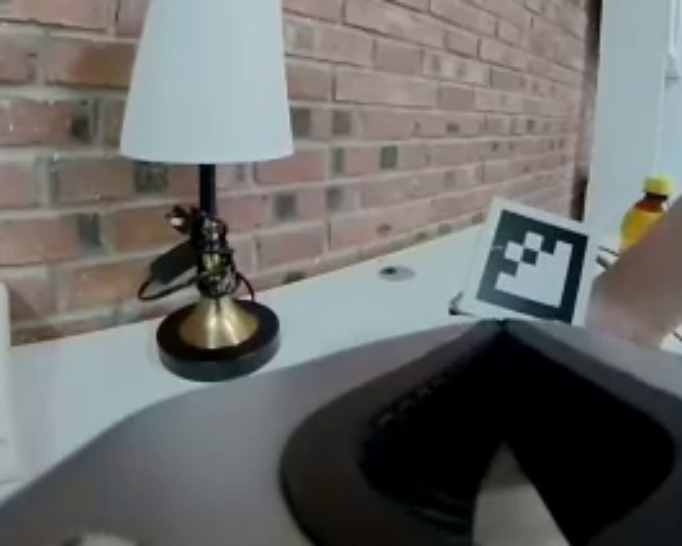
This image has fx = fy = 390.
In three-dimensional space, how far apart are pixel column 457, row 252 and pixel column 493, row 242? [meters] It's about 0.540 meters.
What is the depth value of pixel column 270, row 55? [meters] 0.325 meters from the camera.
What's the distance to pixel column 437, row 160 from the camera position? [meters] Roughly 0.746 meters from the viewpoint.
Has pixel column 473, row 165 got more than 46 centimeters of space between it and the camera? yes
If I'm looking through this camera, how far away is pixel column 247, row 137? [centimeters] Close to 32.3 centimeters.
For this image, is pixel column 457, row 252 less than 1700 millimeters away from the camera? yes
